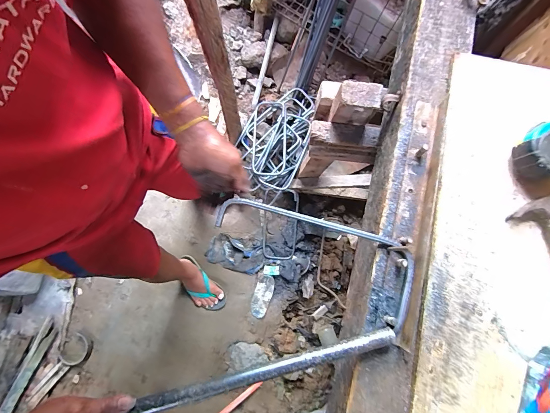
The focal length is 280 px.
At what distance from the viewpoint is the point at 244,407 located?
43.72 inches

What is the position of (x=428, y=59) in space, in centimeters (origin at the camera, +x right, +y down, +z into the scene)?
(26.6, -25.5, 49.2)

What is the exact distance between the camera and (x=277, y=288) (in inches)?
47.72

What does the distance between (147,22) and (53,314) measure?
4.195 ft

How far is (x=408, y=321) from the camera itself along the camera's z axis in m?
0.385

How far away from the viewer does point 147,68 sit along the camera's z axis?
35.1 centimetres

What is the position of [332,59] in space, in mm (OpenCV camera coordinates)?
(273, -695, 1343)

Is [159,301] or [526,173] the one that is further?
[159,301]

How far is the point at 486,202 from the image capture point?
42.9 centimetres

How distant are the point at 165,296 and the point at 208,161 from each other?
0.955m

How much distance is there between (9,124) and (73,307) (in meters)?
1.247

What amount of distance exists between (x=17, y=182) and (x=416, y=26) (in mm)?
617

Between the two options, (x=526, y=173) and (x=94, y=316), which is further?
(x=94, y=316)

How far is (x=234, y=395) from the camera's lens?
1101 mm

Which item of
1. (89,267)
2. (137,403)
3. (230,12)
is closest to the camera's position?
(137,403)

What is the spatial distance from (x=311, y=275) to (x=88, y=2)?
116.3 centimetres

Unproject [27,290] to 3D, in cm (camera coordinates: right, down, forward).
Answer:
(-93.6, 31.6, 106.9)

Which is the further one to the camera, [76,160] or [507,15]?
[507,15]

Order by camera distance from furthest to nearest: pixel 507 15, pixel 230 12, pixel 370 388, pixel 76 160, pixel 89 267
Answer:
pixel 230 12 → pixel 507 15 → pixel 89 267 → pixel 370 388 → pixel 76 160

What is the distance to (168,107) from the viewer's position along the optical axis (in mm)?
382

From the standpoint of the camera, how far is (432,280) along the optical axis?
0.412 metres

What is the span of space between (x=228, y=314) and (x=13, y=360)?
2.727ft

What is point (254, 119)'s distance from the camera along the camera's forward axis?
47.21 inches
